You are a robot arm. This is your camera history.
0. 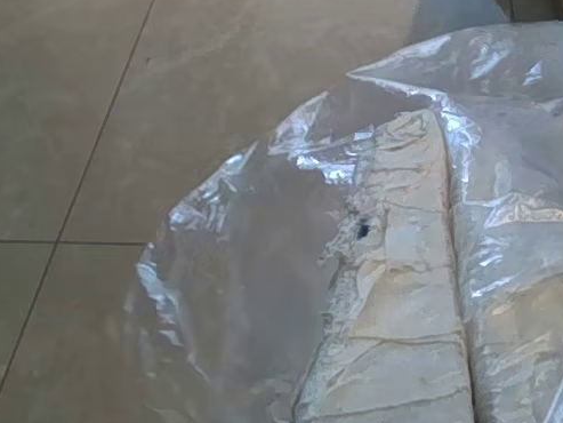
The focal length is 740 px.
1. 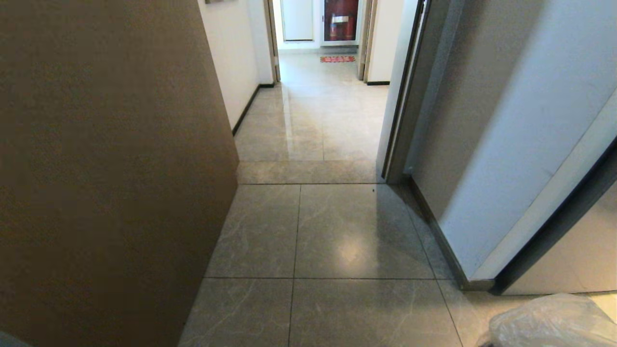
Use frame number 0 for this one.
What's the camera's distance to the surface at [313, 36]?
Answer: approximately 47 in
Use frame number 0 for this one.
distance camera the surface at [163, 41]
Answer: approximately 48 in
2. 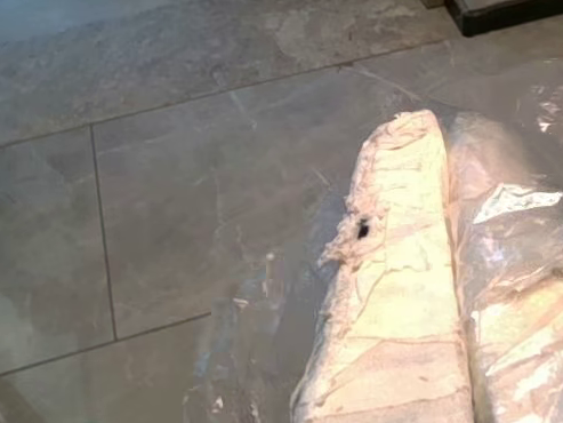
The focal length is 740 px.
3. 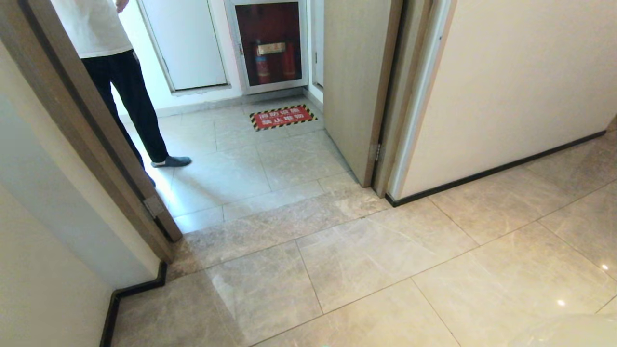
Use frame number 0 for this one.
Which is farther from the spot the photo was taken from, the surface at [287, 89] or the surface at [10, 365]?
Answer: the surface at [287, 89]
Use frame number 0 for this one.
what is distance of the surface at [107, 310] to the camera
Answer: approximately 36 in
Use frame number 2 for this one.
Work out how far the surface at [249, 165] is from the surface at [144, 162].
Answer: approximately 6 in
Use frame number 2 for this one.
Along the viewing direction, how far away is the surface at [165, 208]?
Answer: approximately 39 in
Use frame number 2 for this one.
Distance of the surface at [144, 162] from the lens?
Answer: approximately 42 in
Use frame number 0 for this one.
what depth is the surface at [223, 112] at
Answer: approximately 43 in
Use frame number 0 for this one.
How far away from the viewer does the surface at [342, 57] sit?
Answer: approximately 45 in
